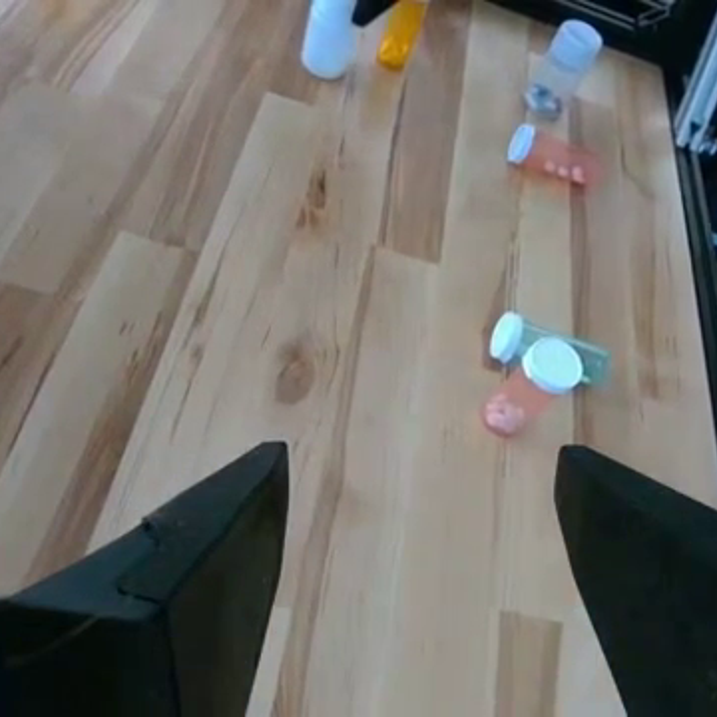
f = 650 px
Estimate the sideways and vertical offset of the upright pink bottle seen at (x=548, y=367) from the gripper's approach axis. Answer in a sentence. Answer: In the gripper's own frame, pointing the fingers straight at the upright pink bottle seen at (x=548, y=367) calls for a shift of 68 millimetres right and 47 millimetres down.
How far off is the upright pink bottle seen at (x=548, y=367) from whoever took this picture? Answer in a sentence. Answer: The camera sees the upright pink bottle seen at (x=548, y=367) at a depth of 296 millimetres.
